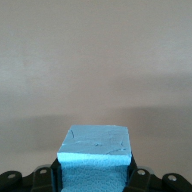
Q1. Distance from camera to the spot at pixel (81, 1): does it exceed 63 centimetres? Answer yes or no.
A1. no

Q2. Distance from camera to the block near (95, 144): does it exceed 30 centimetres? Answer yes or no.
A2. no

Q3. Distance from camera to the spot at pixel (96, 160): does it exceed 8 centimetres? Answer yes or no.
A3. yes

Q4. Distance from camera to the spot at pixel (164, 146): does it exceed 19 centimetres? Answer yes or no.
A4. yes

Q5. Distance from camera to the spot at pixel (163, 97): does it exceed 78 centimetres? Answer yes or no.
A5. no

Q6. Distance from camera to the spot at pixel (135, 161): does it exceed 80 centimetres? Answer yes or no.
A6. no

